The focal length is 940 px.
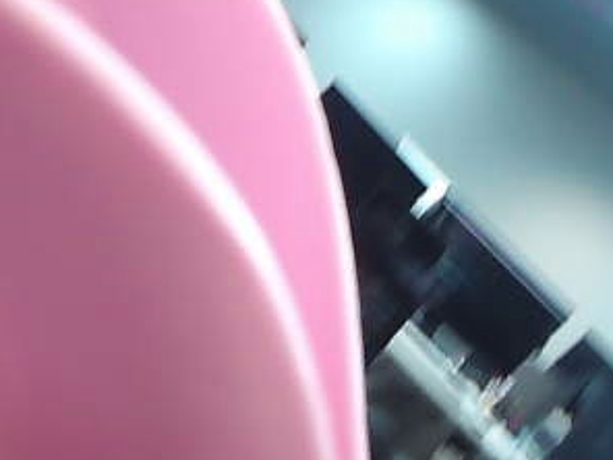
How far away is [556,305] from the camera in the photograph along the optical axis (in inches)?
143.44

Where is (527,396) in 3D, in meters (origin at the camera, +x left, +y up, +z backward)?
(-0.865, -0.650, -3.772)

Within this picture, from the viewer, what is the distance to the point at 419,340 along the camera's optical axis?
3.82m

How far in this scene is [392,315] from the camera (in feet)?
8.96

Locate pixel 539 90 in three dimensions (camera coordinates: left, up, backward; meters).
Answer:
(-1.170, 0.702, -4.688)

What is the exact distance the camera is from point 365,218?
106.85 inches

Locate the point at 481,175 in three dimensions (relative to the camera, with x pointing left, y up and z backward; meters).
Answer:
(-0.861, 0.270, -4.619)

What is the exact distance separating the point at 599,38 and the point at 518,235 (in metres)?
1.12

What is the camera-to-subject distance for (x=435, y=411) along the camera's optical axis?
3.68 m

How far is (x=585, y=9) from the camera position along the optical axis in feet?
15.68

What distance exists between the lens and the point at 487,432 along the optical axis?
3520mm

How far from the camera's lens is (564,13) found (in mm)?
4790

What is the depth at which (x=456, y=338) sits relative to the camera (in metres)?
3.79
